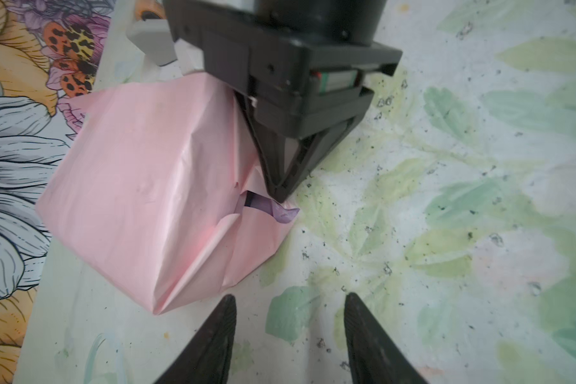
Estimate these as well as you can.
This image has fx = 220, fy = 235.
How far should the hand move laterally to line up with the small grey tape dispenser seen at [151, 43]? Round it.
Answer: 0.18 m to the left
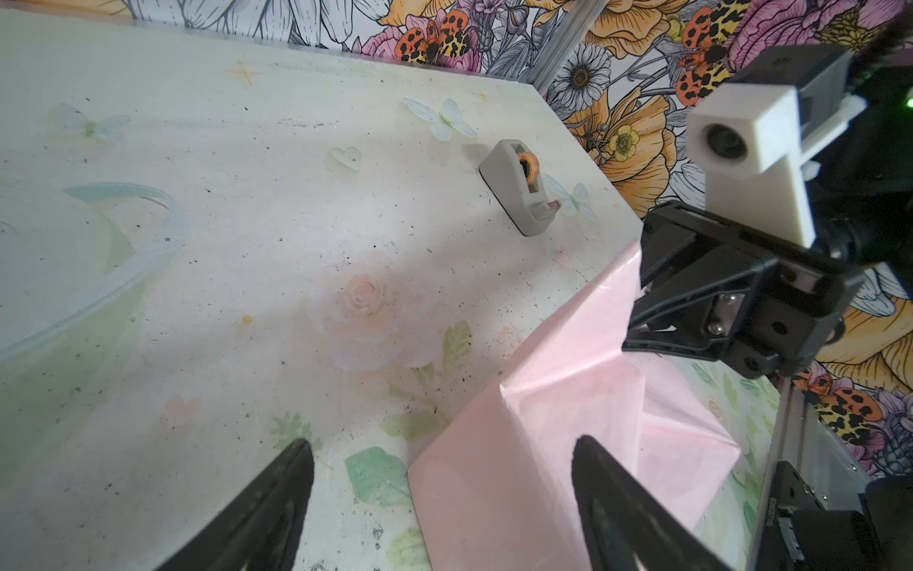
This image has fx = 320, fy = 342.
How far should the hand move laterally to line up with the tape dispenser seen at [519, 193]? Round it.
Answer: 0.10 m to the right
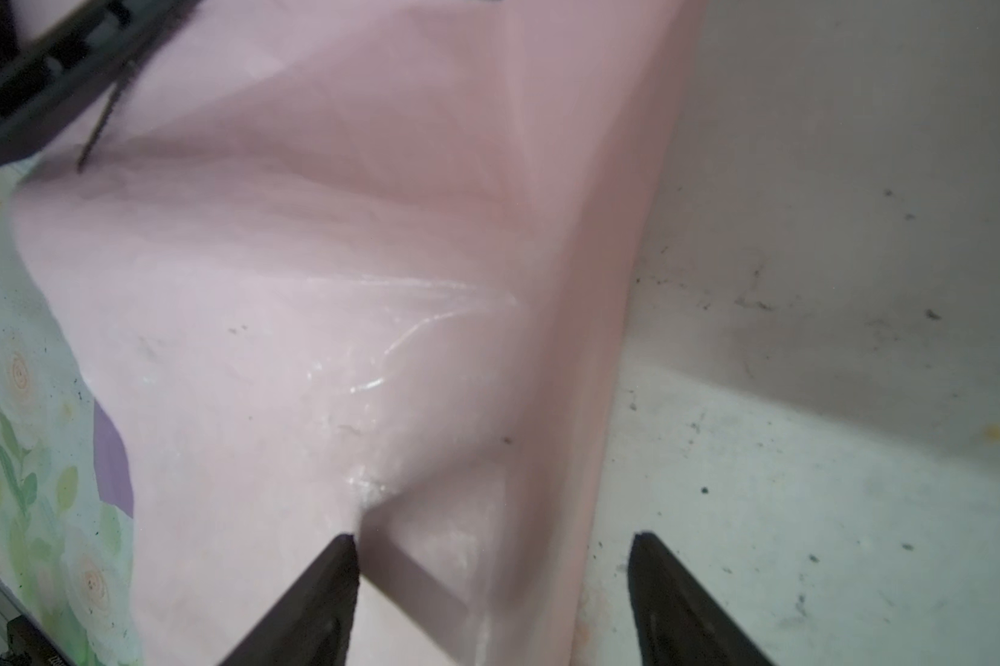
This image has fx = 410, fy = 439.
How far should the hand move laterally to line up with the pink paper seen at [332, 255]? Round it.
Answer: 0.03 m to the left
